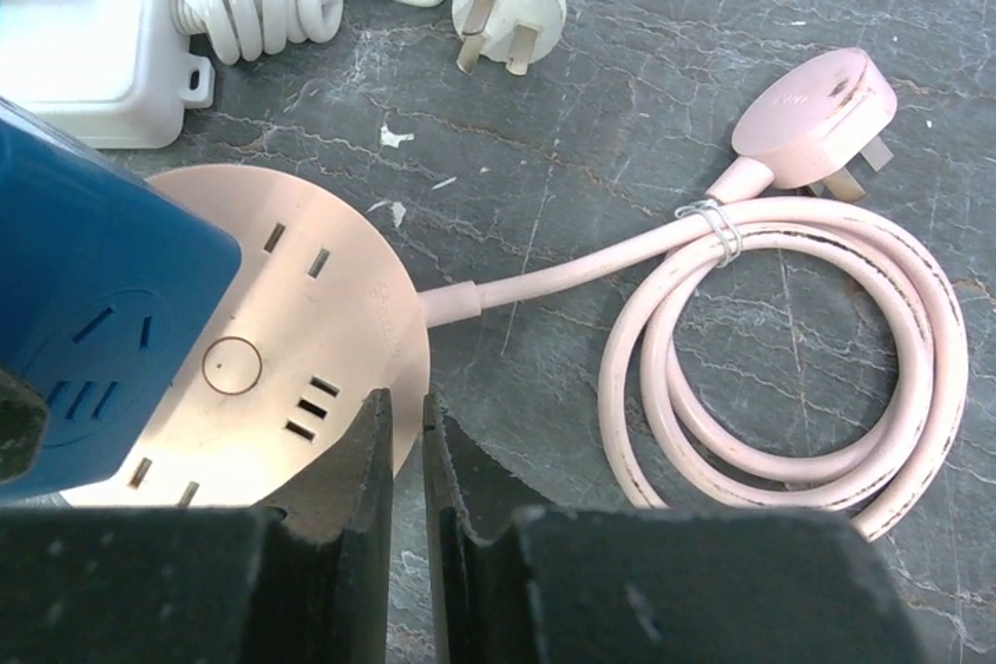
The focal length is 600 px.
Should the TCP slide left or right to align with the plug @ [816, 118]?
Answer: right
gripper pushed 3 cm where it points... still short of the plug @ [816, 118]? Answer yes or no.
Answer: yes
